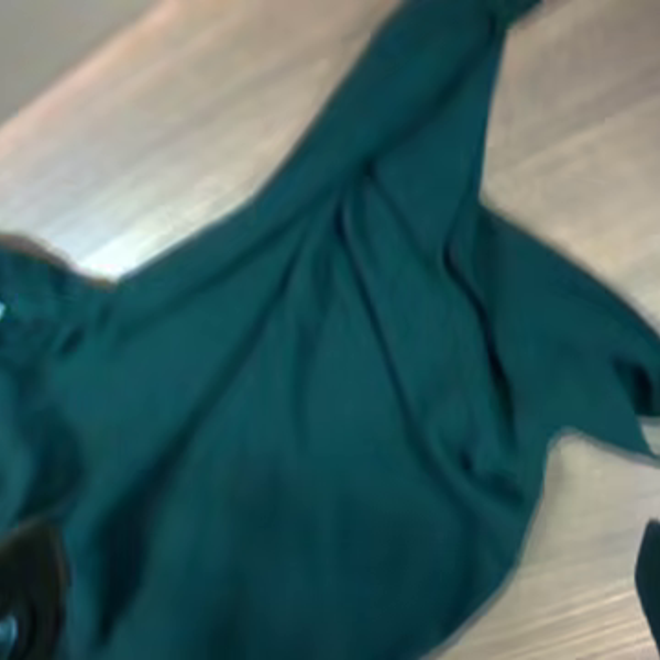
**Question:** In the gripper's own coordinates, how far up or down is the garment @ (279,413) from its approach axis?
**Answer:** It's 0.155 metres down.

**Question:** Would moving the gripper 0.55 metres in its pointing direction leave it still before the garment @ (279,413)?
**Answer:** no

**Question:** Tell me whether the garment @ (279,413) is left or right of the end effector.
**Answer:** The garment @ (279,413)? left.

